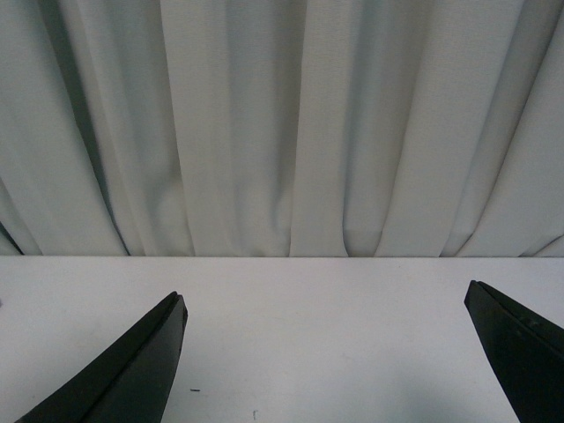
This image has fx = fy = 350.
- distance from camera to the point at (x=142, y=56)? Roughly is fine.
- around 14 inches
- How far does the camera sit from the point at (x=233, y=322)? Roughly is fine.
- around 17 inches
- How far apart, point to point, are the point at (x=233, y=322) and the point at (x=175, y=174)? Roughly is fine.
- around 8 inches
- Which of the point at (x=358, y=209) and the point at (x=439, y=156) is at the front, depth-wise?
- the point at (x=439, y=156)
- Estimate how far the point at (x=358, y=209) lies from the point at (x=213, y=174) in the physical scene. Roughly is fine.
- around 8 inches
